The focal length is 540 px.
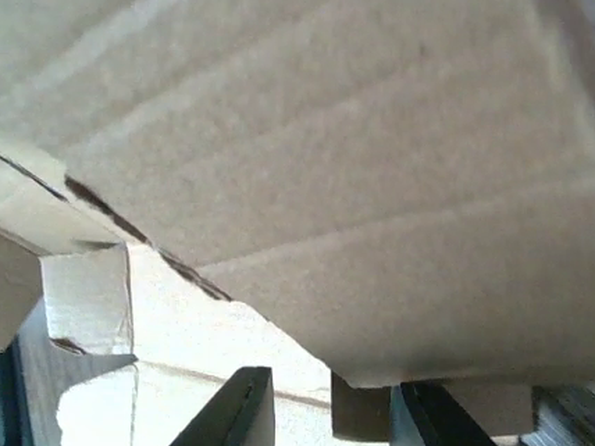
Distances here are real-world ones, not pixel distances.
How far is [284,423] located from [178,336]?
68mm

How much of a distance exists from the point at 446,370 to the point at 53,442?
0.311m

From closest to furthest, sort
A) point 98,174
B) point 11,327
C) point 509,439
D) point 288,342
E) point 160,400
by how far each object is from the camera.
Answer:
point 98,174 → point 509,439 → point 288,342 → point 160,400 → point 11,327

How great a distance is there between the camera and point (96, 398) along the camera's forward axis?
25.8 centimetres

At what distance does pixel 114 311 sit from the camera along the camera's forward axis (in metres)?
0.236

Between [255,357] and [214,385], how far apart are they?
26 millimetres

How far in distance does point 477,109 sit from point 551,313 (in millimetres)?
30

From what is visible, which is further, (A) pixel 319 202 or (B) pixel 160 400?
(B) pixel 160 400

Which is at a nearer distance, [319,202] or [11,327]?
[319,202]

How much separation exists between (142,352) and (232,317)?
65 mm

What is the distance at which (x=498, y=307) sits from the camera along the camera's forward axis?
6.4 cm

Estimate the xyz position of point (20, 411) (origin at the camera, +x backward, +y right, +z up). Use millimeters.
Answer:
(-383, -190, -130)

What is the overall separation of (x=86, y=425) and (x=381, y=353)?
0.752 feet

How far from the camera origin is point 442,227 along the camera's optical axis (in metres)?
0.056

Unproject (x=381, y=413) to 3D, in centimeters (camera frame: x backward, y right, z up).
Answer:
(-9.9, 1.5, -3.5)

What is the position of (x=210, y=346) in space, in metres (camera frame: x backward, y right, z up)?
(-0.195, -0.031, -0.044)

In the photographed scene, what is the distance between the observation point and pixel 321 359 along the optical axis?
3.24 inches

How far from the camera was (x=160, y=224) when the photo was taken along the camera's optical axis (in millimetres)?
66

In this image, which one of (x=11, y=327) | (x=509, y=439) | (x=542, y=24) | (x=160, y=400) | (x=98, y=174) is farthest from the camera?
(x=11, y=327)

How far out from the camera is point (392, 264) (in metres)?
0.062

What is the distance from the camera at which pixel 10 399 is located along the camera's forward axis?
0.396m

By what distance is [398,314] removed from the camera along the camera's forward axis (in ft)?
0.228

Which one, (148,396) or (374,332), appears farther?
(148,396)
